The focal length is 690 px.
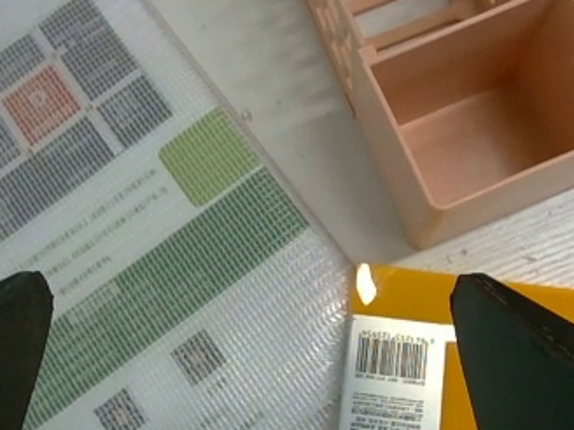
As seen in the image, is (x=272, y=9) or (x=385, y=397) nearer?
(x=385, y=397)

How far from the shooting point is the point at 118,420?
1.035 ft

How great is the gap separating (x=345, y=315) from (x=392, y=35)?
142 millimetres

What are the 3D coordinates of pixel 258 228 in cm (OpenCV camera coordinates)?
(-1.4, 0.6, 33.0)

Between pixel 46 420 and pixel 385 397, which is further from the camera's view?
pixel 46 420

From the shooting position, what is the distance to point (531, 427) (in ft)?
0.351

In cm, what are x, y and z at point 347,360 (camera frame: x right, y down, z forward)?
(2.6, 6.3, 29.8)

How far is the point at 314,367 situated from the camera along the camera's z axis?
12.31 inches

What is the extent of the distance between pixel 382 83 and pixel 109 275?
15.9cm

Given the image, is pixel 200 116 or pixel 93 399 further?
pixel 200 116

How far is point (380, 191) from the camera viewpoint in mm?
330

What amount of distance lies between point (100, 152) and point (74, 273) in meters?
0.062

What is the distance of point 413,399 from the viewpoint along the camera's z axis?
29.2 centimetres

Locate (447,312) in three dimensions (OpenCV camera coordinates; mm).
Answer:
(70, 43, 302)

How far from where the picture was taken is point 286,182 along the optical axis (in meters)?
0.335

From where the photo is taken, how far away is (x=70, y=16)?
0.365 meters

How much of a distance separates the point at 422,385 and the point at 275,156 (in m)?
0.129

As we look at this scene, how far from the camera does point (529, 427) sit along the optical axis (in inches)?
4.24

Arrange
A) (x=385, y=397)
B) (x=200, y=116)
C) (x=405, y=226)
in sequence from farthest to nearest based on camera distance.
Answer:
(x=200, y=116) → (x=405, y=226) → (x=385, y=397)

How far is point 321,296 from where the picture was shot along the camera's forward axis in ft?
1.049

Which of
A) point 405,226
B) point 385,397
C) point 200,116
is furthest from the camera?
point 200,116

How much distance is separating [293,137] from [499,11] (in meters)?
0.121

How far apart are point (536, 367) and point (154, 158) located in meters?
0.266
